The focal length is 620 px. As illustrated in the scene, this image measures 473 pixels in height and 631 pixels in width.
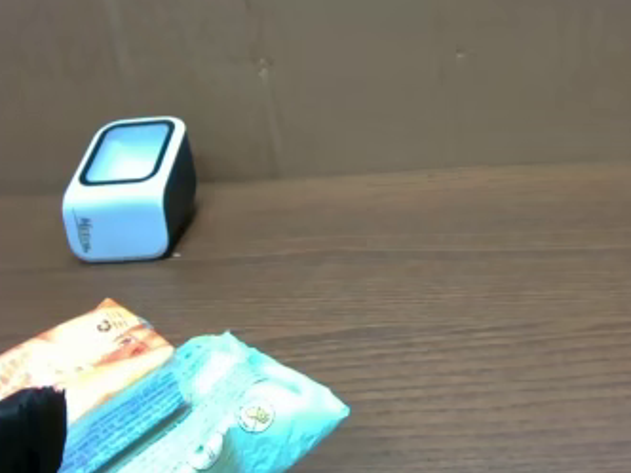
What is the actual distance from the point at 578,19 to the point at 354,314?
1.124ft

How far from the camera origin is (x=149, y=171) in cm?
53.4

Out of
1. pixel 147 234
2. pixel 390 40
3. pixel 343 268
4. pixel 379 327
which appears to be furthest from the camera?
pixel 390 40

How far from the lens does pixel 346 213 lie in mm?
566

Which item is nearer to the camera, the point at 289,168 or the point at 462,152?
the point at 462,152

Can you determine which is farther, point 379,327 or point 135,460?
point 379,327

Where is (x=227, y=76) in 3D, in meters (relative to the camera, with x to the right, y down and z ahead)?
(-0.088, -0.161, 0.619)

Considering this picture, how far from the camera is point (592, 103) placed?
1.855ft

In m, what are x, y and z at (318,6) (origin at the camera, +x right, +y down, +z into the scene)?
(0.003, -0.216, 0.568)

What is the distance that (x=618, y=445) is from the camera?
302mm

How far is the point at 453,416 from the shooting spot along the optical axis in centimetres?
33.7

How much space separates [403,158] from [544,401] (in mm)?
341

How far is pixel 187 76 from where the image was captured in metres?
0.626

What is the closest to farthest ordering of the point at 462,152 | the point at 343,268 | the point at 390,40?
the point at 343,268, the point at 390,40, the point at 462,152

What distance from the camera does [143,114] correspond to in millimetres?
655

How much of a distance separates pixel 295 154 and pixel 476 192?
0.194 meters

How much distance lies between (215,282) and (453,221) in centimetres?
20.5

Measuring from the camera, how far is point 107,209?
0.517m

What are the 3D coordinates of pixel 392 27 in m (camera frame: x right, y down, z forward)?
(0.073, -0.197, 0.565)

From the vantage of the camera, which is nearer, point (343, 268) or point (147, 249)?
point (343, 268)

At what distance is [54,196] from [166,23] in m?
0.238

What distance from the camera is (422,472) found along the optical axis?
0.309 m

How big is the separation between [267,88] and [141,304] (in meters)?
0.256
